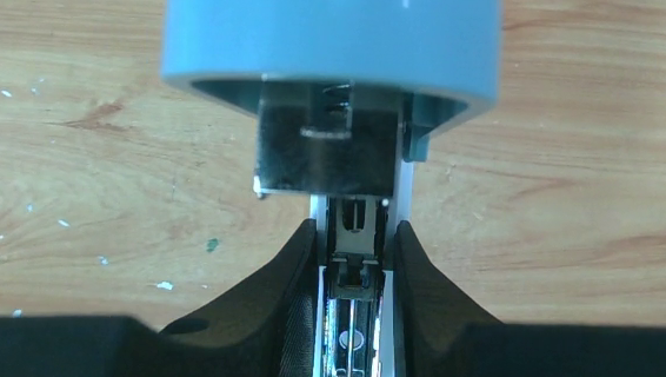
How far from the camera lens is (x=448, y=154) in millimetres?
199

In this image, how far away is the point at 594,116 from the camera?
0.20 m

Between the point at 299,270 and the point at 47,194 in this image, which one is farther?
the point at 47,194

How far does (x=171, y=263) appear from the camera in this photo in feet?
0.69

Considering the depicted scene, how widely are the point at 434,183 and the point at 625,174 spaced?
7.9 cm

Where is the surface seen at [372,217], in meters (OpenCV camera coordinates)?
(0.010, 0.007, 0.129)

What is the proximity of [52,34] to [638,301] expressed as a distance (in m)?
0.26

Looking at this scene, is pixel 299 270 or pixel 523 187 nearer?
pixel 299 270

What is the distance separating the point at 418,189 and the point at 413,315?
0.12m

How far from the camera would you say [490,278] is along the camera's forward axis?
20.4 cm

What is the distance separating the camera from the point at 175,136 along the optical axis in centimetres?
20.4

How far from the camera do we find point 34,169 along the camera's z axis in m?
0.21

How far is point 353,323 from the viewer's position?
0.13m

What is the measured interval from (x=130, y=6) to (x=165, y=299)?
116 millimetres

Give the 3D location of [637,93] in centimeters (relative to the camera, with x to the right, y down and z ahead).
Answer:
(12.4, -3.8, 19.3)

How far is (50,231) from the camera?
0.692 feet

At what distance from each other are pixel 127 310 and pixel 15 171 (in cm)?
7.0

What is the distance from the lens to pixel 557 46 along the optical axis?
0.632 feet

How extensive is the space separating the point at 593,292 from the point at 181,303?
0.17 meters

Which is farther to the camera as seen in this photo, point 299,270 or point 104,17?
point 104,17

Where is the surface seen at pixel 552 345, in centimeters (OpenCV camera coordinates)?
(1.4, 1.0, 3.2)
